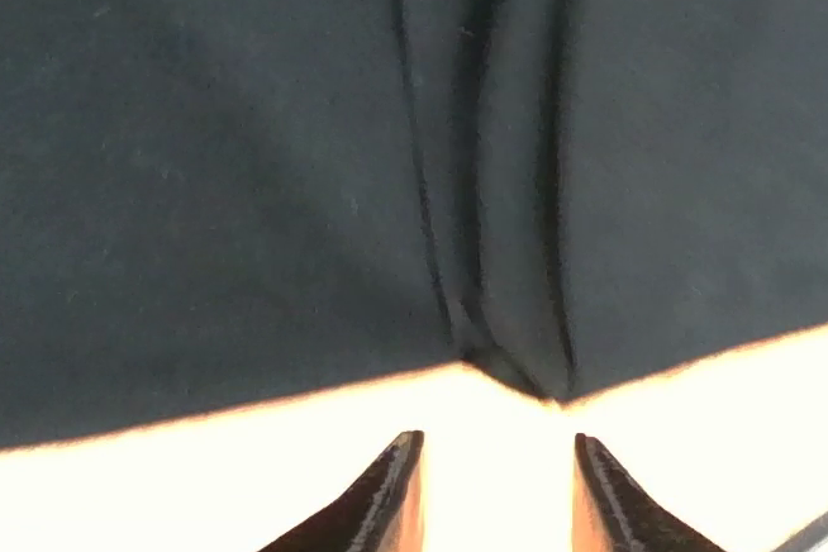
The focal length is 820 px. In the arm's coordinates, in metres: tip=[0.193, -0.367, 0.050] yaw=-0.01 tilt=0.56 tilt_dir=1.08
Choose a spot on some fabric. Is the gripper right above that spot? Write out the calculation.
Fabric: at (156, 153)
Going straight down, the gripper lands at: (447, 369)
Gap right in the picture ≈ -0.055 m
Gap up in the picture ≈ 0.051 m
Picture right, in the arm's axes = (cos(yaw), sin(yaw)) = (cos(-0.01), sin(-0.01)) = (1.000, -0.010)
Picture up, in the arm's axes = (-sin(yaw), cos(yaw)) = (0.010, 1.000)
Move = gap right × picture right + gap up × picture up = -0.055 × (1.000, -0.010) + 0.051 × (0.010, 1.000) = (-0.054, 0.052) m
New position = tip + move = (0.193, -0.367) + (-0.054, 0.052) = (0.139, -0.315) m
Distance to move = √((-0.054)² + 0.052²) = 0.075 m
Lined up (within 0.02 m)? 0.075 ≥ 0.02, so no
